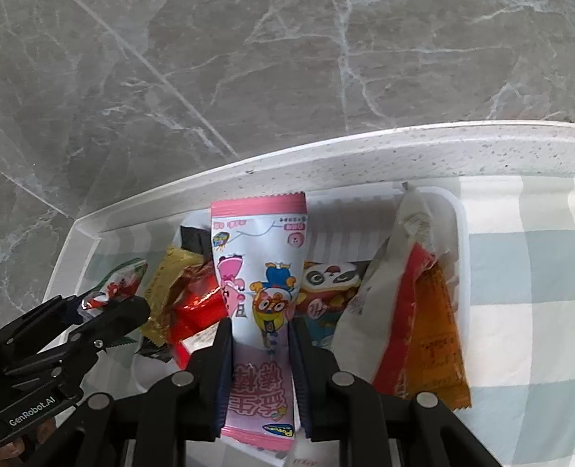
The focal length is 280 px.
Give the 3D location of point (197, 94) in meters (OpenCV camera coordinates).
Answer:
(-0.064, -0.103, 0.181)

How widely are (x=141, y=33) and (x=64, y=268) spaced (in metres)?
0.495

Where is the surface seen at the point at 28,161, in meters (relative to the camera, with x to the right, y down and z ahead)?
(-0.386, -0.121, 0.278)

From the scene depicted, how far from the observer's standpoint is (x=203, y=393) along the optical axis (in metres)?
0.071

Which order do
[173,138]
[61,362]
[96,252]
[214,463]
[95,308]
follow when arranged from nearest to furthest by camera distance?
[61,362] < [95,308] < [214,463] < [173,138] < [96,252]

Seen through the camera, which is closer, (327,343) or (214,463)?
(327,343)

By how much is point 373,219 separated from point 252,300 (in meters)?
0.131

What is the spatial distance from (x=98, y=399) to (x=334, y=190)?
208mm

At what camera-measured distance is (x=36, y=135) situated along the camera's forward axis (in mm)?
226

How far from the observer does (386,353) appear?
0.368 ft

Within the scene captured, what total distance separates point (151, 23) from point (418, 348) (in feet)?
0.800

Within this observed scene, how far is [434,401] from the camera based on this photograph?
0.065 m

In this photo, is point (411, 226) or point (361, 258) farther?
point (361, 258)

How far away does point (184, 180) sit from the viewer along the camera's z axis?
0.282m

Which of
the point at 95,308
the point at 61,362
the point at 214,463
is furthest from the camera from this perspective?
the point at 214,463

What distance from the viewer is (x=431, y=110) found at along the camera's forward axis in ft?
0.514

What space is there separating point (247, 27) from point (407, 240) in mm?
147

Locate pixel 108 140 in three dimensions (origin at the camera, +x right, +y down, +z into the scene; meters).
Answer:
(-0.182, -0.101, 0.236)

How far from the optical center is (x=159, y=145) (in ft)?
0.779

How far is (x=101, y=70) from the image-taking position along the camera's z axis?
0.157m

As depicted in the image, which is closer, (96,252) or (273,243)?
(273,243)

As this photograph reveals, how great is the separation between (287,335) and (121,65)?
0.212m

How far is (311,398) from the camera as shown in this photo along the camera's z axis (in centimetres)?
7.2
